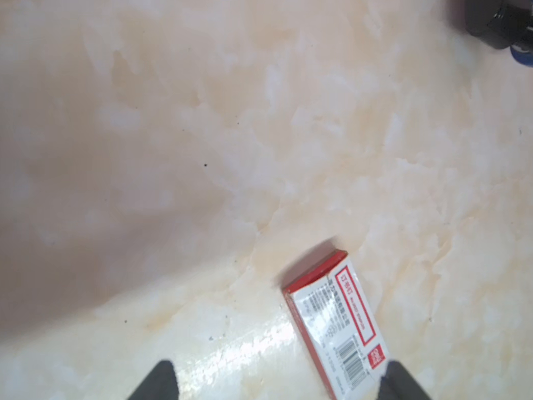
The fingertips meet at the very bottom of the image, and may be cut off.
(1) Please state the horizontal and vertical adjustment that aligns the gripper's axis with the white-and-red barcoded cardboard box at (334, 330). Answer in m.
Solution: 0.032 right and 0.057 down
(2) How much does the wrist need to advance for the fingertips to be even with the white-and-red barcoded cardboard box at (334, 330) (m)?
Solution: 0.067
